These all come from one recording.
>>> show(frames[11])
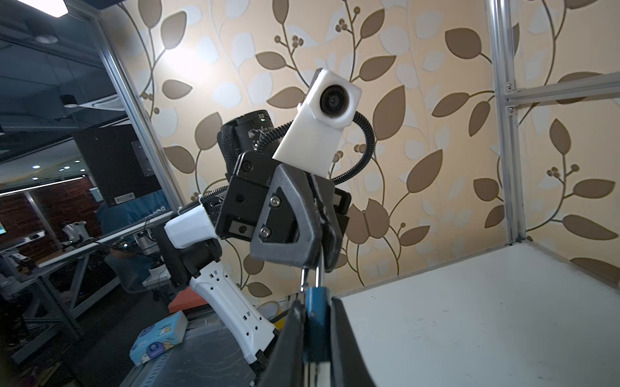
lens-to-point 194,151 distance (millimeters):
661
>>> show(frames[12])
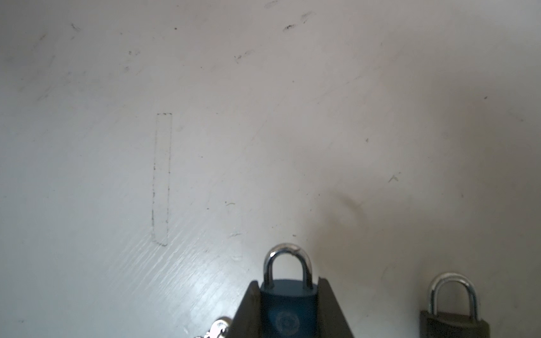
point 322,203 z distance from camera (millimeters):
138
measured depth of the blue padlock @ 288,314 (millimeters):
74
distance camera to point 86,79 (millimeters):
187
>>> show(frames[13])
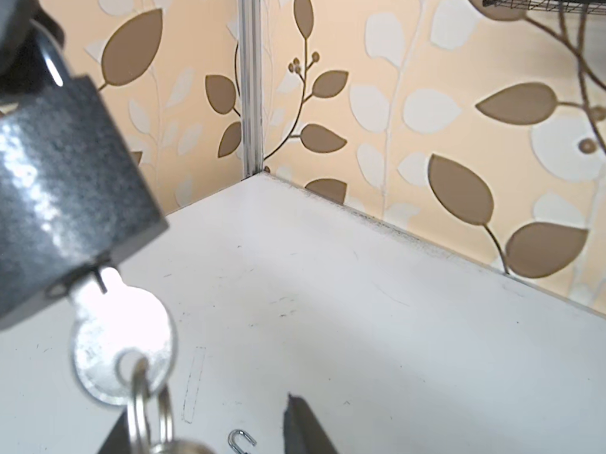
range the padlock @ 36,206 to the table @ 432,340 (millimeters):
511
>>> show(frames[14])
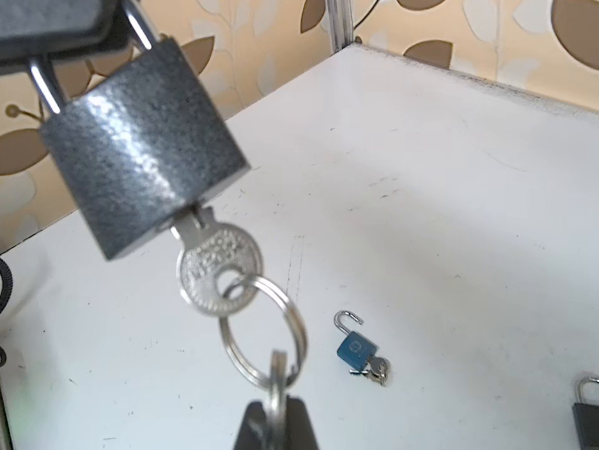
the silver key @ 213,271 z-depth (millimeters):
92
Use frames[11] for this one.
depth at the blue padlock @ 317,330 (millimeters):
84
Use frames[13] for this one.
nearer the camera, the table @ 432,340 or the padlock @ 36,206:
padlock
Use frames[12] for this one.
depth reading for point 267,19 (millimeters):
166
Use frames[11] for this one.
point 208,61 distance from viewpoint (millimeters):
609
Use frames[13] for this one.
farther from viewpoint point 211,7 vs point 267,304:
point 211,7
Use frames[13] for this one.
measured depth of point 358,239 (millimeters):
676
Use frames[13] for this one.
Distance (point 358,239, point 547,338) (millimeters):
254
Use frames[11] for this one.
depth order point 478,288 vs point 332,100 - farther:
point 478,288
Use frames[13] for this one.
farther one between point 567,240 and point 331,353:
point 567,240
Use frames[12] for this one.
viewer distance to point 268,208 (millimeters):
144
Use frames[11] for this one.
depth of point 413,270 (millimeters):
772
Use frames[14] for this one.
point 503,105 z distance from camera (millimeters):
596
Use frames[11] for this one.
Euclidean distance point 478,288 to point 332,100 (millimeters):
673
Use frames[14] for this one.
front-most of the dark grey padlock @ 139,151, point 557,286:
dark grey padlock @ 139,151
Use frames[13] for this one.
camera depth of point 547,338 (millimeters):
532
